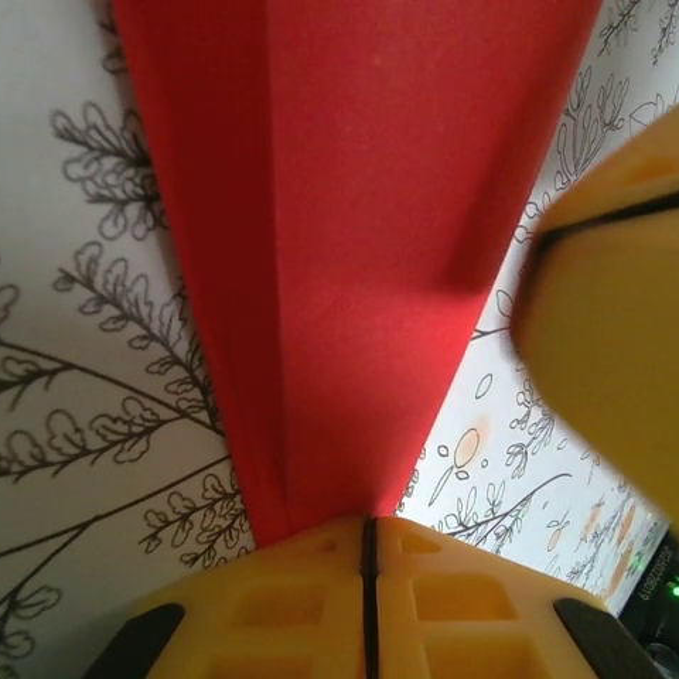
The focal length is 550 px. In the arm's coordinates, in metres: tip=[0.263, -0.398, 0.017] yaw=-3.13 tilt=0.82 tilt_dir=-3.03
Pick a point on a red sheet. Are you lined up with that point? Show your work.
Red sheet: at (347, 149)
Where the gripper would land, going straight down: (356, 534)
Error right in the picture ≈ -0.009 m
Error up in the picture ≈ 0.064 m
Picture right, in the arm's axes = (cos(yaw), sin(yaw)) = (cos(-3.13), sin(-3.13)) = (-1.000, -0.012)
Picture up, in the arm's axes = (-sin(yaw), cos(yaw)) = (0.012, -1.000)
Move = error right · picture right + error up · picture up = -0.009 · (-1.000, -0.012) + 0.064 · (0.012, -1.000) = (0.010, -0.064) m
New position = tip + move = (0.263, -0.398) + (0.010, -0.064) = (0.273, -0.462) m
Length of the move = √(0.010² + (-0.064)²) = 0.065 m
Lined up (within 0.02 m)? 0.065 ≥ 0.02, so no
